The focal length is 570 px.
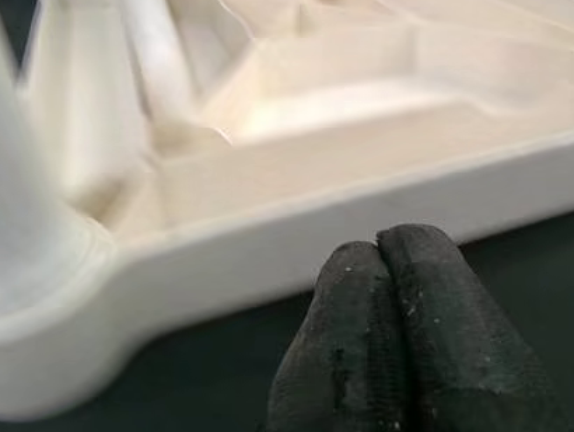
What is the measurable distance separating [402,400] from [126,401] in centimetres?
10.3

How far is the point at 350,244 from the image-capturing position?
9.0 centimetres

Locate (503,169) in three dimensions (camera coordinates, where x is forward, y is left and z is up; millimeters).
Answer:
(175, -69, 15)

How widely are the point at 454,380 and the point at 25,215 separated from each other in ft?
0.38

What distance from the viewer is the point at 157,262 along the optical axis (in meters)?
0.16

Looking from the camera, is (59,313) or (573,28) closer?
(59,313)

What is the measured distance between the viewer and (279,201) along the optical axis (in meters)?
0.16

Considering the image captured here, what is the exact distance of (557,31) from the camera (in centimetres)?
27.6

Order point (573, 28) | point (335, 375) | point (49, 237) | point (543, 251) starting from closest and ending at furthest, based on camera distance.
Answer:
point (335, 375)
point (49, 237)
point (543, 251)
point (573, 28)

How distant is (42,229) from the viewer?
0.14 metres

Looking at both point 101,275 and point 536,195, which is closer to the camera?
point 101,275

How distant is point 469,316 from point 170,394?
102mm

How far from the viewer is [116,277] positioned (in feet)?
0.51

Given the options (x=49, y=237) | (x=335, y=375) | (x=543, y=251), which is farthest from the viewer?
(x=543, y=251)

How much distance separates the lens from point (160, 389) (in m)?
0.15

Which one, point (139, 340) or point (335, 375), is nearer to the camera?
point (335, 375)

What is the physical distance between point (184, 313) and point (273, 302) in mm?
26

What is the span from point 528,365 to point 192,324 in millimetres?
119

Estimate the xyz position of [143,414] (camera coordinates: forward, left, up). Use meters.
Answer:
(0.144, 0.035, -0.049)

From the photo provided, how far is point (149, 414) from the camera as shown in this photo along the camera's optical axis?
0.14m

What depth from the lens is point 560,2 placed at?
290 mm

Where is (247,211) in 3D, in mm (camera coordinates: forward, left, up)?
(161, 11, 1)

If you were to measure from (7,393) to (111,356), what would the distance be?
0.03m
